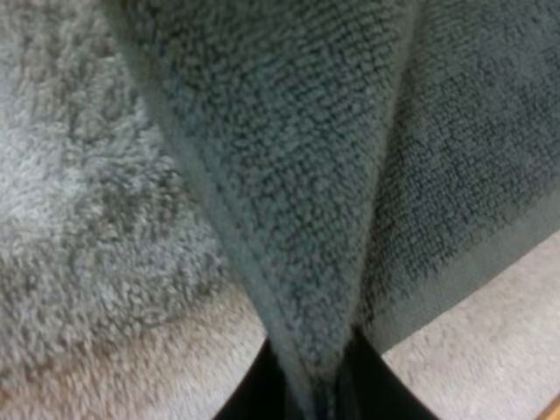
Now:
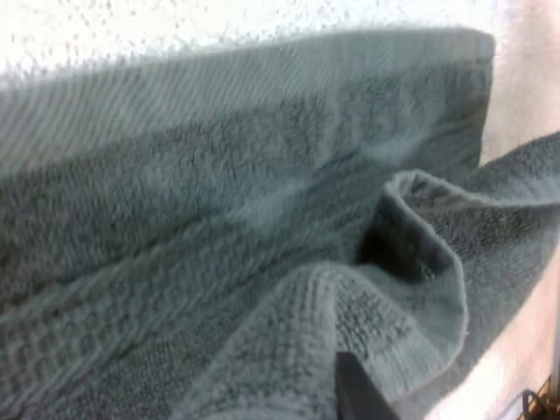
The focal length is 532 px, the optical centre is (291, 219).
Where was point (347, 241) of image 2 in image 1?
out of view
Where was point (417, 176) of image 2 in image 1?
out of view
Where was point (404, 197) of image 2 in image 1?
out of view
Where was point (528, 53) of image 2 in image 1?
out of view
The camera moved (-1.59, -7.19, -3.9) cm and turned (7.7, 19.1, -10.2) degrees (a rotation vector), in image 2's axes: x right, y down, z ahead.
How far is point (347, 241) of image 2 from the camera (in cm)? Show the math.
Same point in image 1: out of view, so can't triangulate
Depth by eye: about 15.5 cm
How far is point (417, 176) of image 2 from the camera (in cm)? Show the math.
Same point in image 1: out of view, so can't triangulate
Depth by eye: about 16.8 cm
